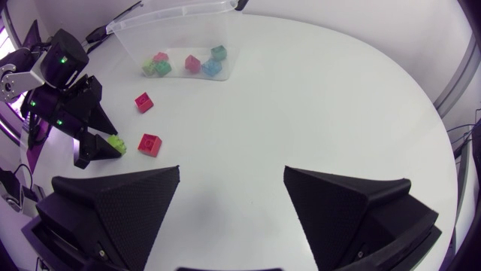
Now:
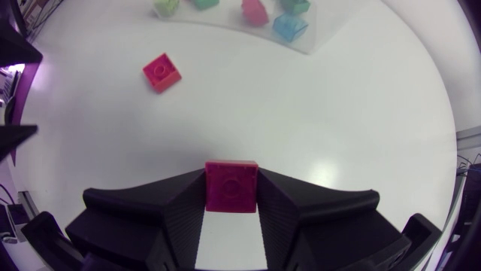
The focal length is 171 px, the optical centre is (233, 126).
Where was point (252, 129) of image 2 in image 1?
[186, 123]
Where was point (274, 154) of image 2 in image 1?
[198, 134]
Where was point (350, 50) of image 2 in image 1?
[261, 69]
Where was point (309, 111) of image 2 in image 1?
[221, 109]
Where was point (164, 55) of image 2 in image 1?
[146, 93]
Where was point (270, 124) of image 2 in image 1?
[197, 119]
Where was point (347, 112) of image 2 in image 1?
[252, 106]
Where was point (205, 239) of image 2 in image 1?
hidden
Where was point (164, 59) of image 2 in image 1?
[146, 95]
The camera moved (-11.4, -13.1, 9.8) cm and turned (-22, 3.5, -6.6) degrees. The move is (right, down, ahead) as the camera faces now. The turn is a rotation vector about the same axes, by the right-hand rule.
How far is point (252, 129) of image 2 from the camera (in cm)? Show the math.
Same point in image 1: (186, 123)
Lens distortion: small
Corrected for the turn = (186, 123) rotated by (22, -3.5, 6.6) degrees = (174, 46)
Shift in y = 46 − 129 = -83 px
Pixels from centre = 46 − 126 = -80 px
Depth = (focal length × move down − pixels from centre × move ahead) ÷ shift = (171 × (-13.1) − (-80) × 9.8) ÷ (-83) = (-2240.1 − (-784)) ÷ (-83) = -1456.1 ÷ (-83) = 17.5 cm
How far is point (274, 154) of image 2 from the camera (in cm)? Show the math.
Same point in image 1: (198, 134)
Lens distortion: small
Corrected for the turn = (198, 134) rotated by (22, -3.5, 6.6) degrees = (188, 61)
Shift in y = 61 − 154 = -93 px
Pixels from centre = 61 − 126 = -65 px
Depth = (focal length × move down − pixels from centre × move ahead) ÷ shift = (171 × (-13.1) − (-65) × 9.8) ÷ (-93) = (-2240.1 − (-637)) ÷ (-93) = -1603.1 ÷ (-93) = 17.2 cm
